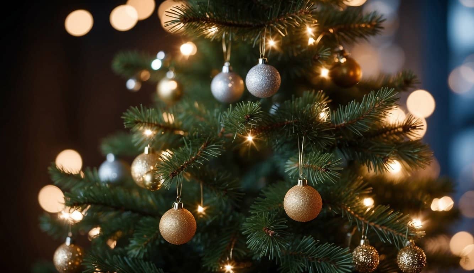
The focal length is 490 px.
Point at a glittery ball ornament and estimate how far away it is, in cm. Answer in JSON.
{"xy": [177, 225], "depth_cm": 78.3}
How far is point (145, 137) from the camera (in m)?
0.913
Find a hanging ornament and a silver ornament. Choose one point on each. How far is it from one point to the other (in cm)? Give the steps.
Hanging ornament: pixel (263, 76), depth ≈ 82.9 cm
Silver ornament: pixel (227, 85), depth ≈ 91.0 cm
Difference across the image ≈ 6.3 cm
Depth difference = 91.0 - 82.9 = 8.1 cm
Total distance = sqrt(difference across the image^2 + depth difference^2) = sqrt(6.3^2 + 8.1^2) = 10.3 cm
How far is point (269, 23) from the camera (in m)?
0.844
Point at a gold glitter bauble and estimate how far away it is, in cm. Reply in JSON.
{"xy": [302, 202], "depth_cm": 77.3}
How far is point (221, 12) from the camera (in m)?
0.868
